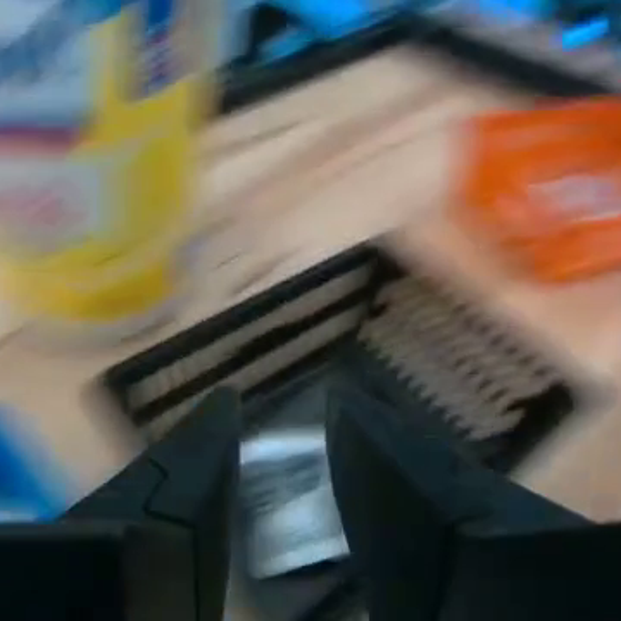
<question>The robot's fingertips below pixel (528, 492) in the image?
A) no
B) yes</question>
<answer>A) no</answer>
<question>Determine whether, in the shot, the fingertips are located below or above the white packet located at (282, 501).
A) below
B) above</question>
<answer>B) above</answer>
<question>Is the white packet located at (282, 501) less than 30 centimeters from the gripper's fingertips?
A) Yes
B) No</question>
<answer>A) Yes</answer>
